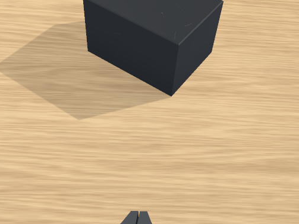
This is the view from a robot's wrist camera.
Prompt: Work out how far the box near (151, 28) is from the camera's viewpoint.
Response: 30.4 cm

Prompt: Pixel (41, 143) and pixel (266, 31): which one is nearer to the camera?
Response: Pixel (41, 143)

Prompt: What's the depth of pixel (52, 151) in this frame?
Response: 29.9 cm

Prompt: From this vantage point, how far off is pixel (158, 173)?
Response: 29.1 cm

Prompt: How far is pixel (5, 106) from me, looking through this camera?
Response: 32.4 cm

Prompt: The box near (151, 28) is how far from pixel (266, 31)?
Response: 16.0 cm

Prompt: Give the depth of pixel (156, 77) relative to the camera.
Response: 33.5 cm

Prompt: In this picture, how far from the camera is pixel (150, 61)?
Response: 32.6 cm

